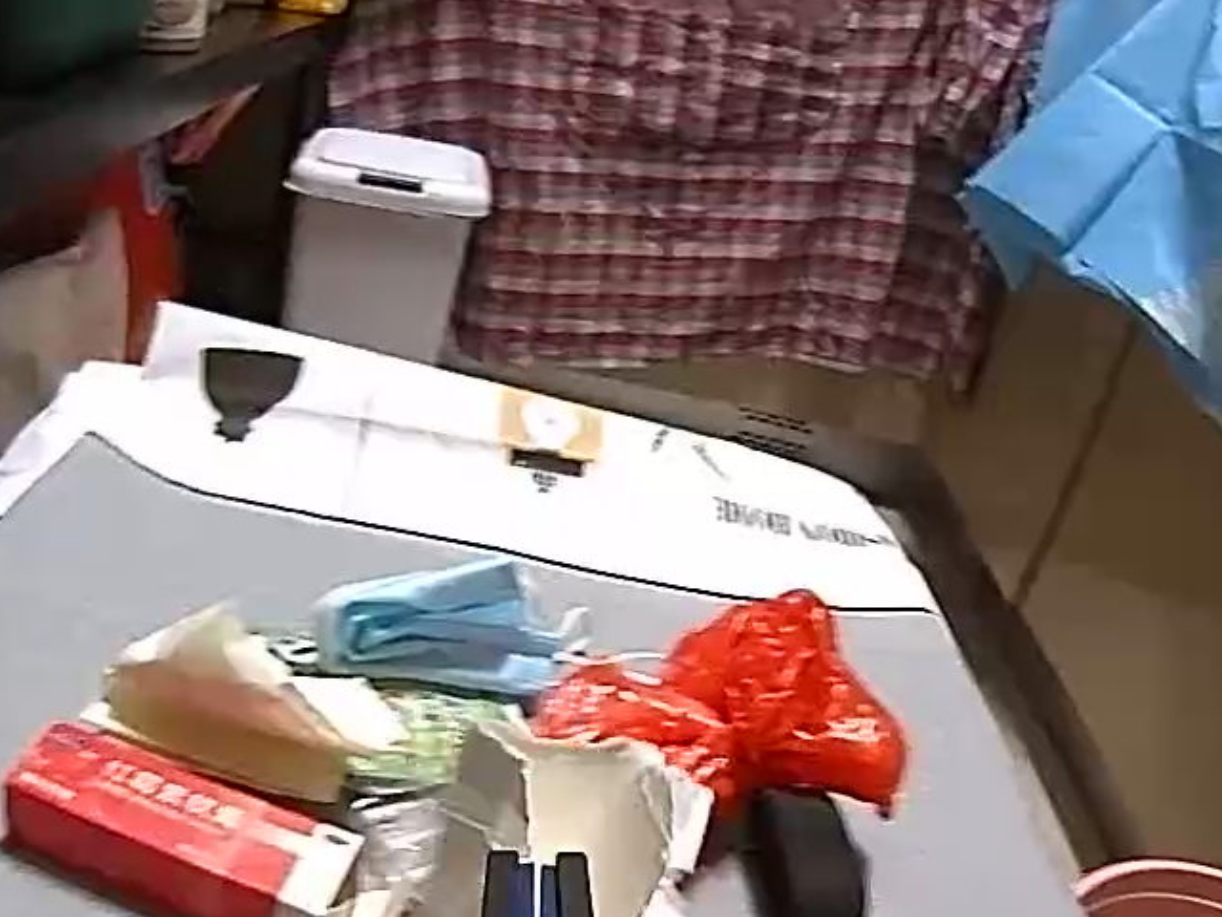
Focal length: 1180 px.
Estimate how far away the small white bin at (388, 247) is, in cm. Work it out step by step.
True span ≈ 17.3 cm
Edges: (292, 224), (466, 258)
Apparent span = √((466 - 292)² + (258 - 224)²) = 177 px
Distance = focal length · true span / apparent span = 1180 · 17.3 / 177 = 115.3 cm
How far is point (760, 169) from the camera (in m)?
1.260
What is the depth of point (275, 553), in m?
0.502
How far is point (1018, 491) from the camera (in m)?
1.169
